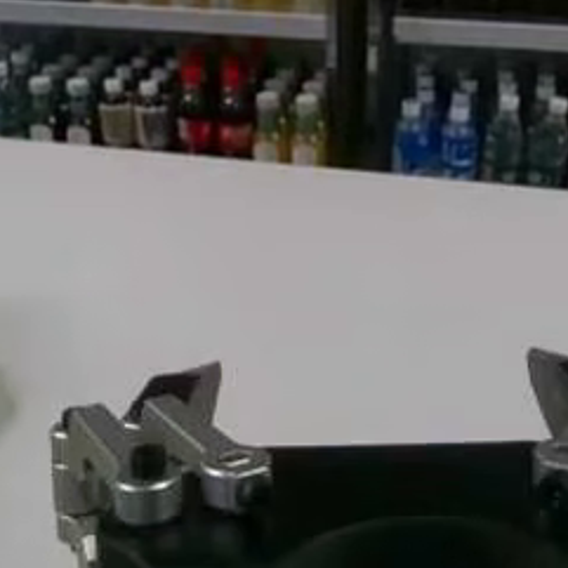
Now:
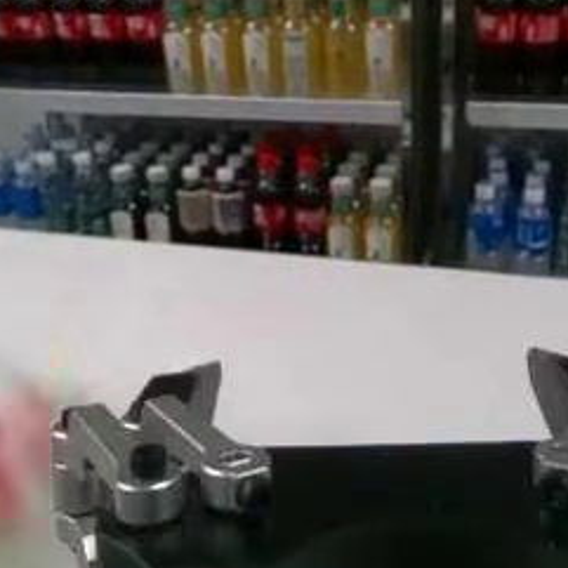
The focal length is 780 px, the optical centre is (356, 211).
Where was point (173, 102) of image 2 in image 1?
[93, 11]
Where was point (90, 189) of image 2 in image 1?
[8, 102]
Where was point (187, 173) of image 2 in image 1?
[109, 86]
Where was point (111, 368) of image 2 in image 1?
[13, 267]
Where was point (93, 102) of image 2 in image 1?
[8, 9]
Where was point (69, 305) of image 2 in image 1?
out of view
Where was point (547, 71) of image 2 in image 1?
out of view
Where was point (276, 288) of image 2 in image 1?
[186, 191]
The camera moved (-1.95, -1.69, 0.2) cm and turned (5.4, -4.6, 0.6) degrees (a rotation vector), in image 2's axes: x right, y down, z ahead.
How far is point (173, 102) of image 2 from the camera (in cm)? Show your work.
Same point in image 1: (93, 11)
Lens distortion: small
Corrected for the turn = (93, 11) rotated by (-5.4, 4.6, -0.6) degrees = (164, 94)
Disparity in x = 164 - 173 = -9 px, too small to triangulate
Estimated depth: about 136.8 cm
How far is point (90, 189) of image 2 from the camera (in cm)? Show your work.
Same point in image 1: (8, 102)
Lens distortion: small
Corrected for the turn = (8, 102) rotated by (-5.4, 4.6, -0.6) degrees = (82, 182)
Disparity in x = 82 - 90 = -8 px, too small to triangulate
Estimated depth: about 150.2 cm
